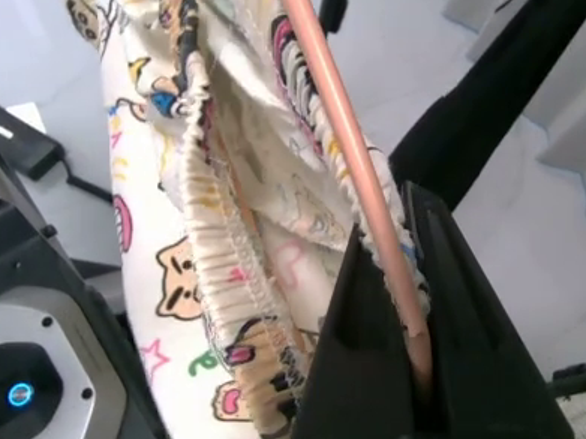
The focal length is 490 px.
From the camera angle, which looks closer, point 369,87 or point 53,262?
point 53,262

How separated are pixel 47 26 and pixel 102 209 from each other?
0.532 metres

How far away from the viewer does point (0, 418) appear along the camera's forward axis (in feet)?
1.213

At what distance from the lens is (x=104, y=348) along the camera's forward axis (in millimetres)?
391

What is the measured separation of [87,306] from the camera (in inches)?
15.88

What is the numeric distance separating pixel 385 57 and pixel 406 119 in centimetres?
22.6

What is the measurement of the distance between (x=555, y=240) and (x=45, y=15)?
1.497 meters

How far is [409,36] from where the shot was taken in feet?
4.910

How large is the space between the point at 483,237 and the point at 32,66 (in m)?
1.227

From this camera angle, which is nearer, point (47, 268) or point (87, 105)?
point (47, 268)

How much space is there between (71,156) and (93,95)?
0.566 feet

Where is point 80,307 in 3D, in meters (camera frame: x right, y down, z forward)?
(-0.163, 0.069, 0.401)

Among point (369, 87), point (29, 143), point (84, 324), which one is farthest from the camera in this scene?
point (369, 87)

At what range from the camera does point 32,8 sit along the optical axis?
1.321 metres

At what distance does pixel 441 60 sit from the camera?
147.6 centimetres

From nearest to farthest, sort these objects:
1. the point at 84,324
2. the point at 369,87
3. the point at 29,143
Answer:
1. the point at 84,324
2. the point at 29,143
3. the point at 369,87

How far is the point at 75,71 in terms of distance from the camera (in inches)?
49.99

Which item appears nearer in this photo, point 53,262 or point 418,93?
point 53,262

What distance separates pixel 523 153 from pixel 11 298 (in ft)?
4.493

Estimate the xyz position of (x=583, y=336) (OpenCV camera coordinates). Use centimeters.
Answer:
(77.5, 31.3, 119.4)

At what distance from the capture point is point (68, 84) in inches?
49.37

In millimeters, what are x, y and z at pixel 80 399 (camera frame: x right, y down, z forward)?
(-146, 126, 359)

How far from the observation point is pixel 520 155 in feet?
4.514
